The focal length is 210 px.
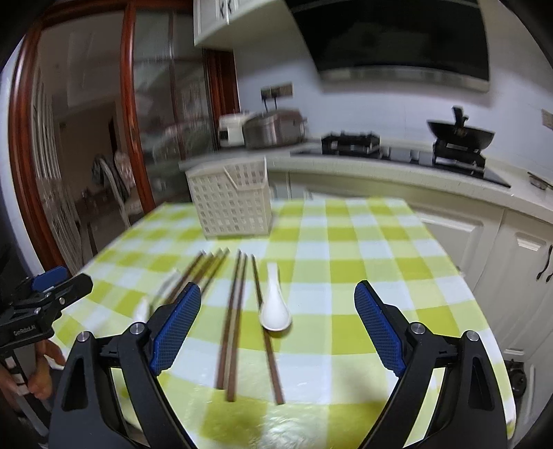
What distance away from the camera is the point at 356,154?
689 mm

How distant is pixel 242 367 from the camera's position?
0.189 meters

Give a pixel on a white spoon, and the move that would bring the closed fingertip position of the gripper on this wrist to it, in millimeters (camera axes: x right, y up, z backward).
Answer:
(275, 311), offset (-4, -62, -113)

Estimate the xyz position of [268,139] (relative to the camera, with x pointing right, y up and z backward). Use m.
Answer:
(-0.046, 0.437, -0.984)

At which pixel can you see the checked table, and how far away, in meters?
[363,259], 0.331 meters

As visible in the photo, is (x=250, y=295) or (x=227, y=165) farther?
(x=227, y=165)

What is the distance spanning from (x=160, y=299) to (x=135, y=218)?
239.9 centimetres

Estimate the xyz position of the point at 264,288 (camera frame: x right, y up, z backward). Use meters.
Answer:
(-0.020, -0.086, -0.298)

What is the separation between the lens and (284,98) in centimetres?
119.9

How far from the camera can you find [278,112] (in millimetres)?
953

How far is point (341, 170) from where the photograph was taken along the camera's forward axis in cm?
59.9

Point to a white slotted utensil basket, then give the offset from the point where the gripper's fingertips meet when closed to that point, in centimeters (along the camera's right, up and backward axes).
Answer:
(232,204), offset (-9.0, 8.4, -27.6)

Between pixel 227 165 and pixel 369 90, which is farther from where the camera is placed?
pixel 369 90

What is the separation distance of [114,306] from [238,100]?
62.79 inches

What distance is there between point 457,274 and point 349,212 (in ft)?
0.974

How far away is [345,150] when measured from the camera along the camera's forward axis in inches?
30.30

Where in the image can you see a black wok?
[460,133]

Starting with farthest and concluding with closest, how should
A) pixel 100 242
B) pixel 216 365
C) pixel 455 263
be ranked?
pixel 100 242, pixel 455 263, pixel 216 365

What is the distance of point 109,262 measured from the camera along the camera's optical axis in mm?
393

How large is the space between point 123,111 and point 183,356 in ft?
4.400

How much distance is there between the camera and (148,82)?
3.072 feet
